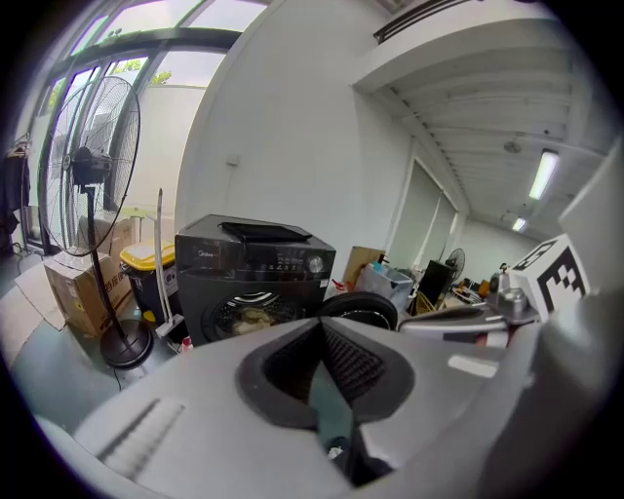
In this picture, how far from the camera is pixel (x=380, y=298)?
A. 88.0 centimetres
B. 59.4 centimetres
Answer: B.
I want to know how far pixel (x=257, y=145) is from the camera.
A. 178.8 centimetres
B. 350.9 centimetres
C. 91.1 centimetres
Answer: C.
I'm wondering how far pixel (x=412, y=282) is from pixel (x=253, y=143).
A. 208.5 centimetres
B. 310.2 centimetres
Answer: A.
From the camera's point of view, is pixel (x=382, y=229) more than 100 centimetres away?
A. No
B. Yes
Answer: B.
